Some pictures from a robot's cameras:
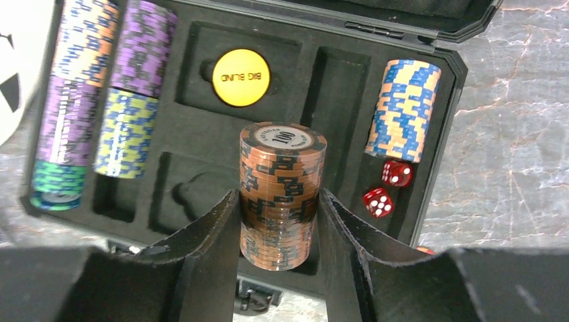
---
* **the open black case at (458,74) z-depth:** 8.2 inches
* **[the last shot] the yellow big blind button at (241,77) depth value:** 9.5 inches
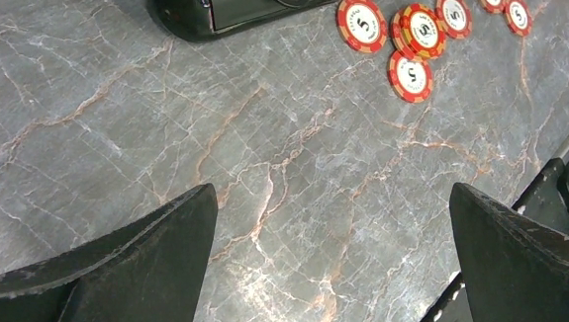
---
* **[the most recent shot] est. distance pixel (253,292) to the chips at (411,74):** 6.9 inches
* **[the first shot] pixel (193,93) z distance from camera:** 9.5 inches
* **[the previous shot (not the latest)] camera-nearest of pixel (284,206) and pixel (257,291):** pixel (284,206)
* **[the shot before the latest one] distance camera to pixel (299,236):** 5.5 inches
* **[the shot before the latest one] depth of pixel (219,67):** 9.6 inches
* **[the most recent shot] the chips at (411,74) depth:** 11.3 inches
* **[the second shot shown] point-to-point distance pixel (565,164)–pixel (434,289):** 7.8 inches
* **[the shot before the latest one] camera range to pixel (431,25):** 8.1 inches
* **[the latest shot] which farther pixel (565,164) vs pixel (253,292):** pixel (565,164)
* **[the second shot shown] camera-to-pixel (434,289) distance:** 10.7 inches
